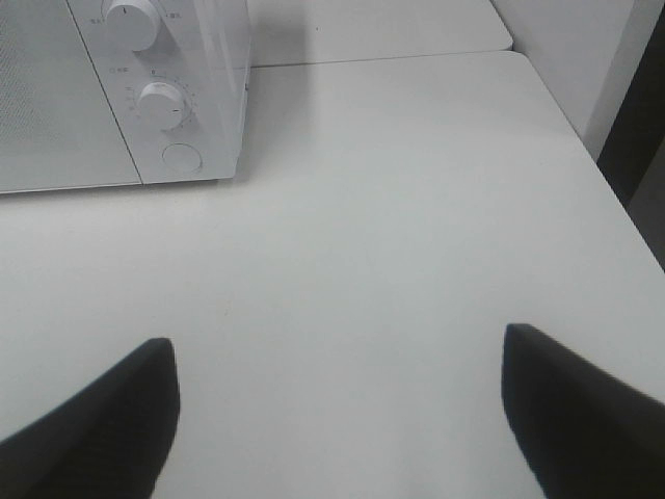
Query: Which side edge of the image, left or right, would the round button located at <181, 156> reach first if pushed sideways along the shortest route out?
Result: Left.
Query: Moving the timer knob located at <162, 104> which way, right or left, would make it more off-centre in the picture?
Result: Left.
